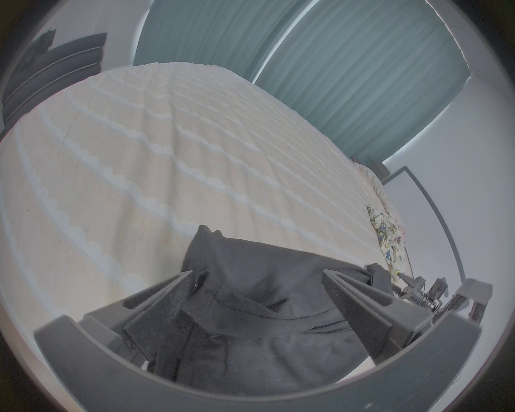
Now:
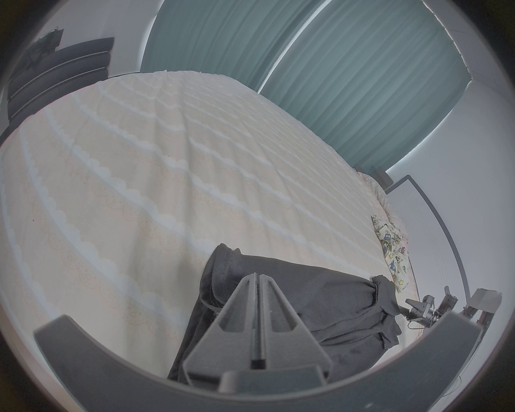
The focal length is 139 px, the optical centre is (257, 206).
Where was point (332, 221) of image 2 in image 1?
[324, 208]
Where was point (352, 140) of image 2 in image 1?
[348, 131]
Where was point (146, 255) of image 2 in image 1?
[129, 236]
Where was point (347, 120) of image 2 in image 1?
[343, 110]
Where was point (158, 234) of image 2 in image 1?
[141, 216]
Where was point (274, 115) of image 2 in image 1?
[268, 104]
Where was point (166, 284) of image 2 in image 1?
[147, 265]
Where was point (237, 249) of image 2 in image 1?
[218, 231]
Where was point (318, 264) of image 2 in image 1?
[308, 249]
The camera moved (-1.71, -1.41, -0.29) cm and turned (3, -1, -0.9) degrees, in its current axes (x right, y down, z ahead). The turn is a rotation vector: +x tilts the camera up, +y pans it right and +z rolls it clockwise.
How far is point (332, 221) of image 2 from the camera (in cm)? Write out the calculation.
Match in image 1: (324, 208)
Lens distortion: too large to triangulate
Depth by eye ≈ 33.2 cm
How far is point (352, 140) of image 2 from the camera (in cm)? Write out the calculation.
Match in image 1: (348, 131)
Lens distortion: too large to triangulate
Depth by eye ≈ 131.6 cm
